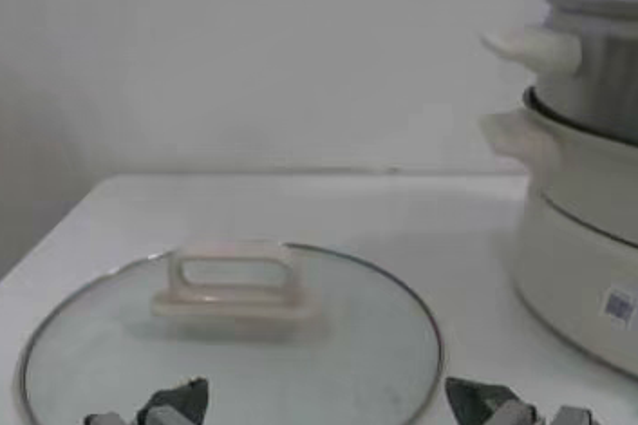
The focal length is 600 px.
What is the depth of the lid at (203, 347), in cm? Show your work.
True span ≈ 28.4 cm
Opposite edges: (20, 359), (437, 334)
Span in pixels = √((437 - 20)² + (359 - 334)²) = 418 px
Depth = focal length × true span / span in pixels = 600 × 28.4 / 418 = 40.8 cm
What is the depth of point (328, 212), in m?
0.621
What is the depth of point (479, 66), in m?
0.668
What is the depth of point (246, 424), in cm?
34.3
